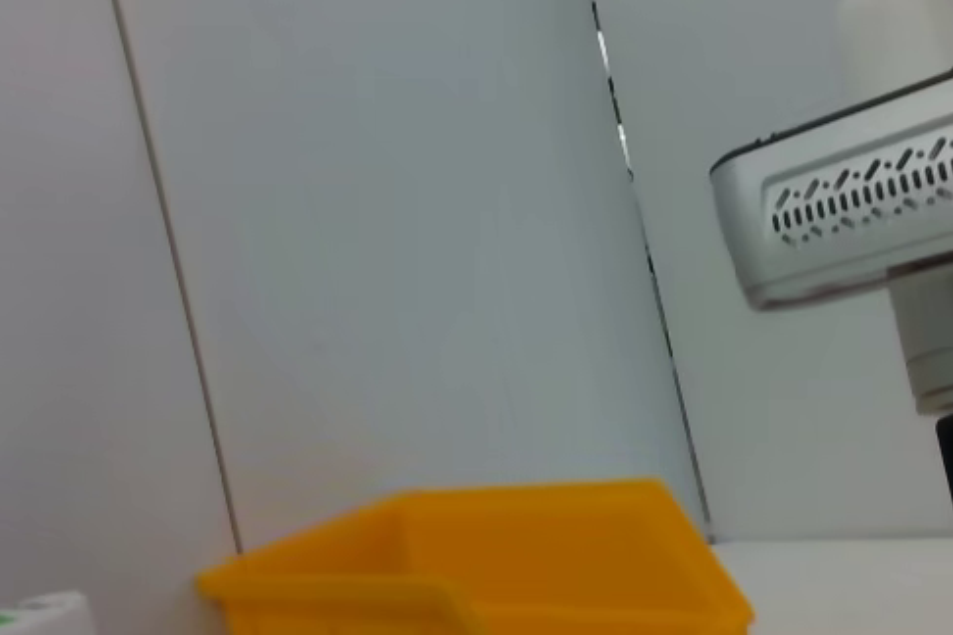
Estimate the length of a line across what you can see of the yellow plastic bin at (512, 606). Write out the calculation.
Physical size ≈ 24.5 cm
Opposite edges: (226, 615), (752, 615)
Apparent size = 752 - 226 = 526 px
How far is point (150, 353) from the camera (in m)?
0.586
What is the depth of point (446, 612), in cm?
46.1
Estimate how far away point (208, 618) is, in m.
0.589
